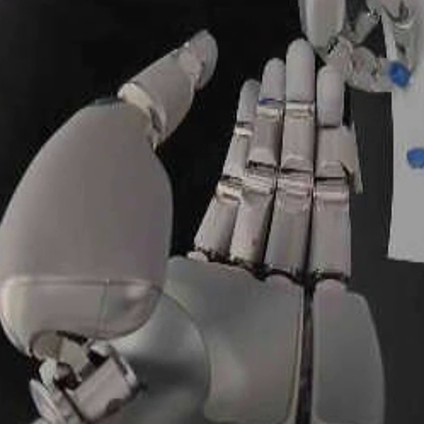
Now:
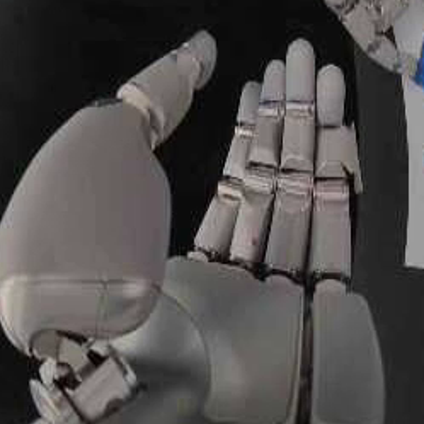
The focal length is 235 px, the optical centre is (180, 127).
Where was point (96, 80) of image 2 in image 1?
[96, 77]
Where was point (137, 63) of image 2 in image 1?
[138, 63]
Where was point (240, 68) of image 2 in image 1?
[239, 67]
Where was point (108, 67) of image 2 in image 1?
[109, 60]
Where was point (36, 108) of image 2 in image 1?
[37, 98]
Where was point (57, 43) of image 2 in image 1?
[58, 35]
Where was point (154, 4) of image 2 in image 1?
[155, 0]
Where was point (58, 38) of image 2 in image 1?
[60, 30]
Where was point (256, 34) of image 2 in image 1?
[254, 34]
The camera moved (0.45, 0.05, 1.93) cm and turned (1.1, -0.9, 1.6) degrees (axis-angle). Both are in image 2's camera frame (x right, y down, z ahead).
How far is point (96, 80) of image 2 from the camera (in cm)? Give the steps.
In image 1: (96, 77)
Lens distortion: too large to triangulate
Depth ≈ 65.6 cm
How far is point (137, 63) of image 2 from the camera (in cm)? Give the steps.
In image 1: (138, 63)
Lens distortion: too large to triangulate
Depth ≈ 64.9 cm
